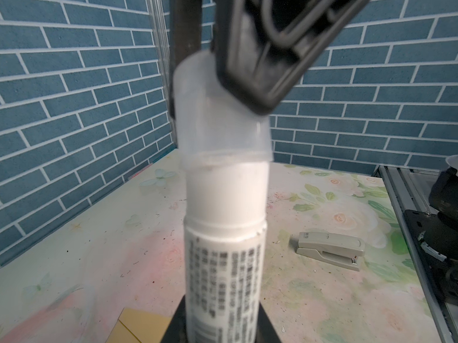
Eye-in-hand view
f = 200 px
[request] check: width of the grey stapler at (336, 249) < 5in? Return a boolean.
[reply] true
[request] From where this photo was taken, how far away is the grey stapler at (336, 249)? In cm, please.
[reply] roughly 33.9cm
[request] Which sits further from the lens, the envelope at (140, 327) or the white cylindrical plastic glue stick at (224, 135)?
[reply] the envelope
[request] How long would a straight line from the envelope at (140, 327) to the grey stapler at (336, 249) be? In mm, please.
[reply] roughly 334mm
